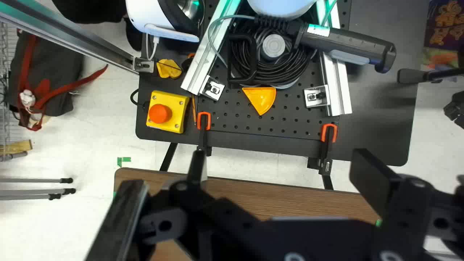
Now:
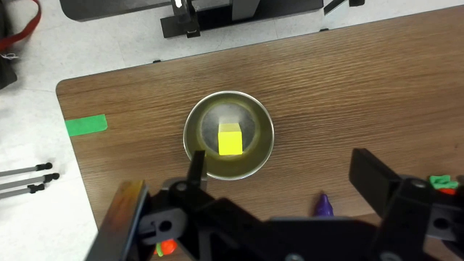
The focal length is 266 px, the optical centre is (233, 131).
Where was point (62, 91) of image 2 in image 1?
[120, 175]
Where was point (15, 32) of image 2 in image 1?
[84, 75]
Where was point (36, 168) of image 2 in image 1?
[60, 180]
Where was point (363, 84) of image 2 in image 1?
hidden
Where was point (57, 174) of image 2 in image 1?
[74, 190]
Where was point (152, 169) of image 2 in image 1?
hidden
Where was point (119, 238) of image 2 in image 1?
on the gripper
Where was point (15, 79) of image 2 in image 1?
[71, 108]
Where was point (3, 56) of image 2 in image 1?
[70, 92]
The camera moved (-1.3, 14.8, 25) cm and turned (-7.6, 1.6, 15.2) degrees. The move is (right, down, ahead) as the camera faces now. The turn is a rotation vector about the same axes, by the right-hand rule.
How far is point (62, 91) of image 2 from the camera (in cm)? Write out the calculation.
In image 1: (120, 175)
Lens distortion: small
Without the rotation = (120, 175) rotated by (7.6, -1.6, -15.2) degrees = (124, 169)
Parallax in y = 169 - 91 = 78 px
Pixels from centre = 169 - 131 = 38 px
Depth = (focal length * move down - pixels from centre * move ahead) / parallax = (266 * 14.8 - 38 * 25) / 78 = (3936.8 - 950) / 78 = 2986.8 / 78 = 38.3 cm
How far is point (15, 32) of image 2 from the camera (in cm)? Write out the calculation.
In image 1: (84, 75)
Lens distortion: small
Without the rotation = (84, 75) rotated by (7.6, -1.6, -15.2) degrees = (55, 81)
Parallax in y = 81 - 32 = 49 px
Pixels from centre = 81 - 131 = -50 px
Depth = (focal length * move down - pixels from centre * move ahead) / parallax = (266 * 14.8 - (-50) * 25) / 49 = (3936.8 - (-1250)) / 49 = 5186.8 / 49 = 105.9 cm
